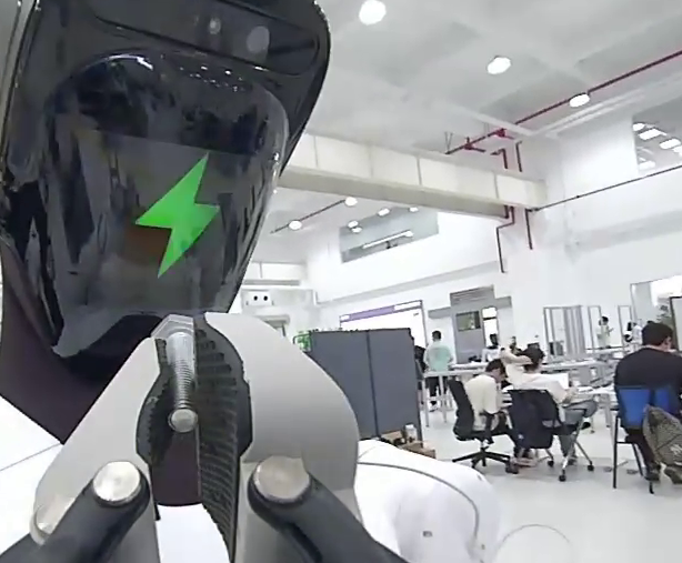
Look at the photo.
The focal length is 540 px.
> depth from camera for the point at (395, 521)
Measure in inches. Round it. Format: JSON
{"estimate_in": 15}
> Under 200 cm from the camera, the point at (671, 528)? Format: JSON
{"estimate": false}
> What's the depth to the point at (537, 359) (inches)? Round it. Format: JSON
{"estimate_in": 224}
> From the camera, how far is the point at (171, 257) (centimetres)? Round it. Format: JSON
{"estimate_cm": 27}
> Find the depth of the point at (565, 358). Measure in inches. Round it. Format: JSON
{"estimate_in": 248}
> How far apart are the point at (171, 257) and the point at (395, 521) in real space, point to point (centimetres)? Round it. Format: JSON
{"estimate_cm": 25}
